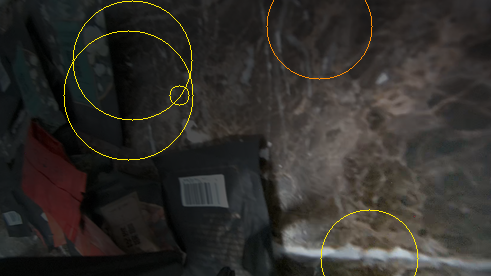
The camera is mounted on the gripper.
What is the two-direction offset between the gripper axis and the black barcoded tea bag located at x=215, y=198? 1.3 inches left / 0.7 inches up
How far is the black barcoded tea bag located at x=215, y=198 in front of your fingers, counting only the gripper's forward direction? 1.2 inches
